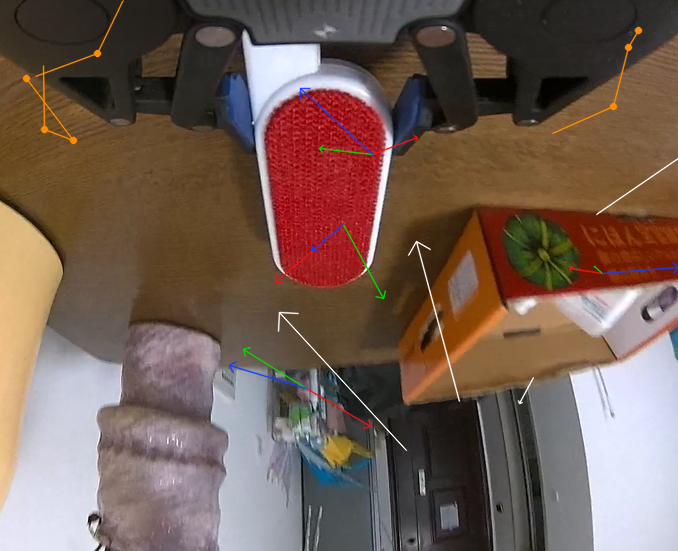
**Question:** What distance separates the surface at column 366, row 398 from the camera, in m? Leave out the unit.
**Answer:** 1.391

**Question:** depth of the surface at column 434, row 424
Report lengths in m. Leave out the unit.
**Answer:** 4.306

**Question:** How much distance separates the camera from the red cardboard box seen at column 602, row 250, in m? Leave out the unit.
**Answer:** 0.215

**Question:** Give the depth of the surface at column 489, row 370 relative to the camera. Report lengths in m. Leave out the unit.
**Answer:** 0.403

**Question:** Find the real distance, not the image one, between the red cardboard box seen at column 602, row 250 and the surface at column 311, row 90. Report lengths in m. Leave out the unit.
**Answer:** 0.225

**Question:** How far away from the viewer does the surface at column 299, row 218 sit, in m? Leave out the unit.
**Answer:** 0.155

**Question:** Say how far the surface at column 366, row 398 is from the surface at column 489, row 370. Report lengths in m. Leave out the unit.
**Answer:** 1.053

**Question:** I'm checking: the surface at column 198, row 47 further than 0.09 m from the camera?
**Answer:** no

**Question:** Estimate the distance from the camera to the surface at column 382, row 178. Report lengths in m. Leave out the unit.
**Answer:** 0.139

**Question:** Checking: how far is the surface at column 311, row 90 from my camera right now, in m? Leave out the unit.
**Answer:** 0.105

